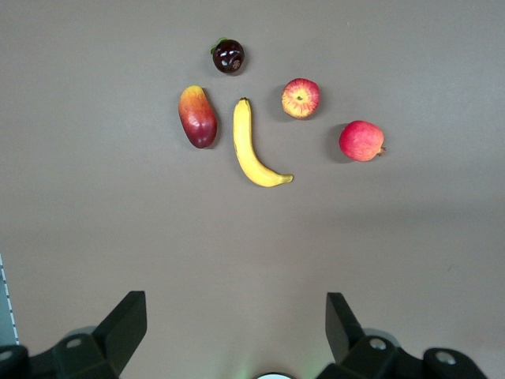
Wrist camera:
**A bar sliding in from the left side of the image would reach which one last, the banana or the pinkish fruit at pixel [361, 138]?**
the pinkish fruit

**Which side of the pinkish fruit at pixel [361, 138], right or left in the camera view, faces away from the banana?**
right

